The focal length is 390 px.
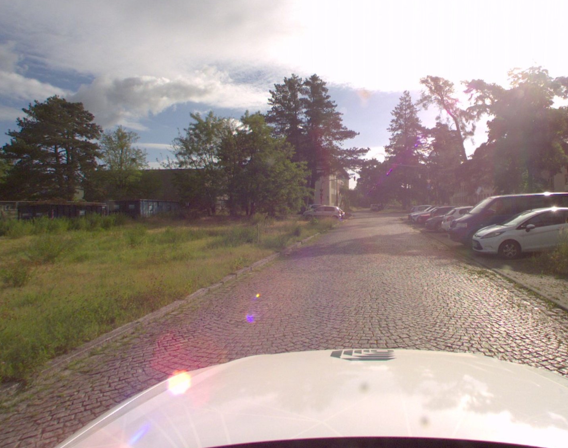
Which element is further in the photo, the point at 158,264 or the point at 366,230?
the point at 366,230

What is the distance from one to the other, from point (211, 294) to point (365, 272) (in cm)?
334

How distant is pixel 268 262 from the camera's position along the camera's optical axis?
456 inches

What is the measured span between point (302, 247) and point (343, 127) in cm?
4823

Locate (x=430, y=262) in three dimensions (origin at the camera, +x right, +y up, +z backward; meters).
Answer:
(4.05, -1.05, -10.09)

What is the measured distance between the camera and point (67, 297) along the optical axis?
6.92 metres

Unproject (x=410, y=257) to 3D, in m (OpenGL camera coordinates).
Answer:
(3.80, -0.98, -11.02)

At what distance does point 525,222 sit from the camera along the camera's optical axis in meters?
10.4

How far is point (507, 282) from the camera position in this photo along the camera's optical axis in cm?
747

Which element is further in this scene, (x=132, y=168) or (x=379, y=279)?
(x=132, y=168)

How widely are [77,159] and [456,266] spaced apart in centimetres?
6708

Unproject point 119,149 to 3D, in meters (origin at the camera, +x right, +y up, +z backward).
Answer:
(-25.40, 11.91, -67.70)

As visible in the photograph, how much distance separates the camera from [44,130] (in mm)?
65021

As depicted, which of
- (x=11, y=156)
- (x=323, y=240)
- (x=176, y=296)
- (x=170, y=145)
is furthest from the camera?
(x=11, y=156)

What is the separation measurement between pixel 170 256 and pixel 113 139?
199ft

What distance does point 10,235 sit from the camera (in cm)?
1913

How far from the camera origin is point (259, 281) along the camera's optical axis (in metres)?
8.45

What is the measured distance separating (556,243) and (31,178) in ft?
226

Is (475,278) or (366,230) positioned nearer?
(475,278)

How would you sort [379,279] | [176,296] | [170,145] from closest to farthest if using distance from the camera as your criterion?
[176,296] → [379,279] → [170,145]

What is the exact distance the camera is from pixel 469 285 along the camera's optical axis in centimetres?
690

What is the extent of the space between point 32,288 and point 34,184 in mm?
59500

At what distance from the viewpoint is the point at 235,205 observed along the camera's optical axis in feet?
118
